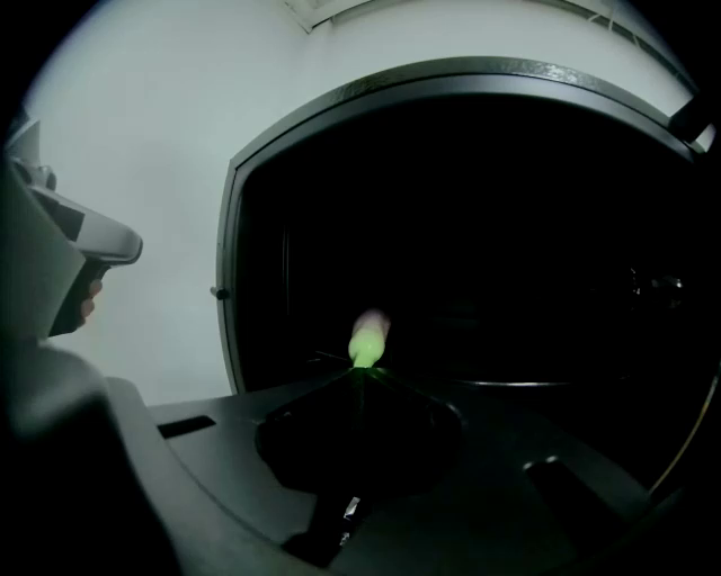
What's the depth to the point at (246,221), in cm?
9.3
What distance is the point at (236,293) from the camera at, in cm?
9.2
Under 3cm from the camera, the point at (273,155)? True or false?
False.
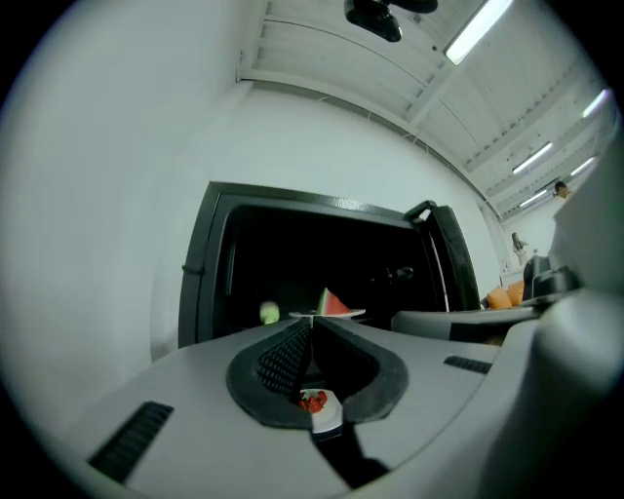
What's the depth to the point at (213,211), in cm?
13.5
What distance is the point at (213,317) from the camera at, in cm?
11.0
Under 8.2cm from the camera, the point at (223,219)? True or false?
False.
